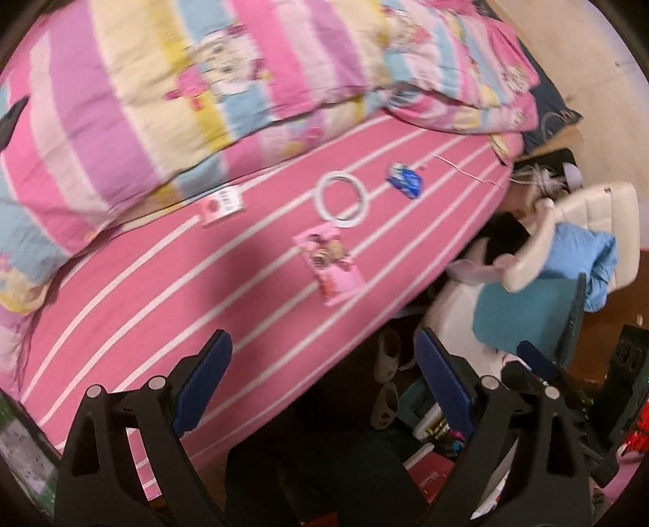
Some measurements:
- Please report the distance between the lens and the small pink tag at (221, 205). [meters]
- 0.320 meters.
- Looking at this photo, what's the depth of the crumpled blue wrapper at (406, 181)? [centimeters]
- 46.3 centimeters.
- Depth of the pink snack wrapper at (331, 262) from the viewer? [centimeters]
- 39.5 centimeters.
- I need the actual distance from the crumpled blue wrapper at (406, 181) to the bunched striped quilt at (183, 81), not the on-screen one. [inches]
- 16.8 inches.
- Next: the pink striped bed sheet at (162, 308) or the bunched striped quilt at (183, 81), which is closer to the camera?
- The bunched striped quilt.
